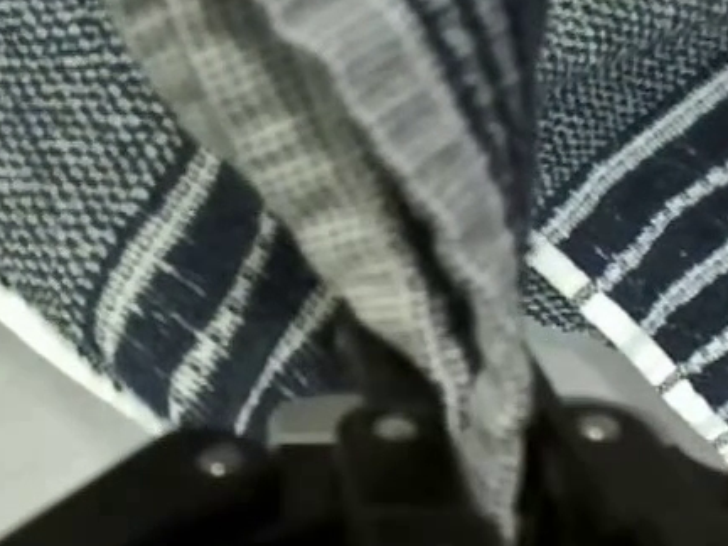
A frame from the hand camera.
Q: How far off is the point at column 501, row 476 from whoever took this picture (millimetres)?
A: 143 millimetres
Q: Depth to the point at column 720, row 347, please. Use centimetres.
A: 34.4 centimetres
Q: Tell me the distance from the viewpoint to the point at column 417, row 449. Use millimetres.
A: 128 millimetres
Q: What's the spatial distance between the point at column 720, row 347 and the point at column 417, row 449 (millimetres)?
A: 234 millimetres
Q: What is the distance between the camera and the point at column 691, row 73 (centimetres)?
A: 32.2 centimetres
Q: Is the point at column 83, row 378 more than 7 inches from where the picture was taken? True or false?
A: True
